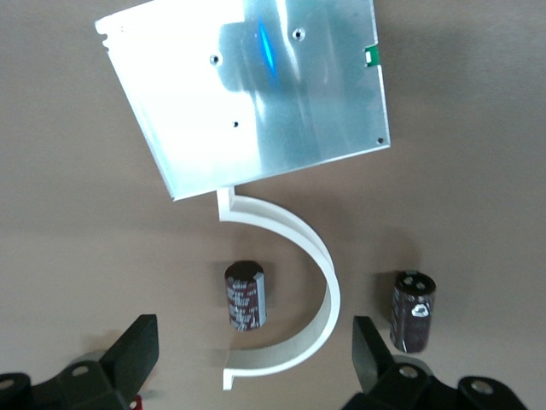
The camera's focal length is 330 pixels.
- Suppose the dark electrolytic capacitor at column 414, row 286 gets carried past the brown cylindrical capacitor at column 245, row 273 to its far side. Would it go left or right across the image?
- Left
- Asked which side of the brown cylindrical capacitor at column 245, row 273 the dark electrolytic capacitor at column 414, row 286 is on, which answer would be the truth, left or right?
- Right
